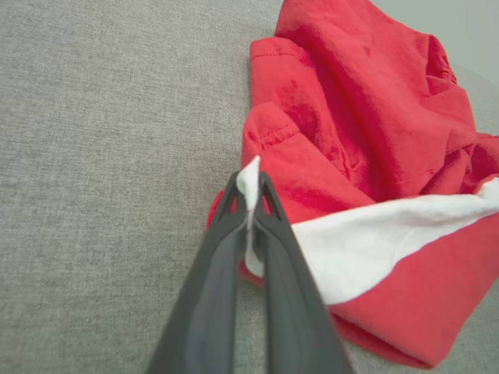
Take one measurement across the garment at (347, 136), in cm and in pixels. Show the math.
Physical size ≈ 21.1 cm
Edge pixels: (266, 38), (480, 298)
Apparent size = √((480 - 266)² + (298 - 38)²) = 337 px
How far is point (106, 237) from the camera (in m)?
0.110
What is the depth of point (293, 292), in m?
0.060
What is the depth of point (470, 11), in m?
0.684
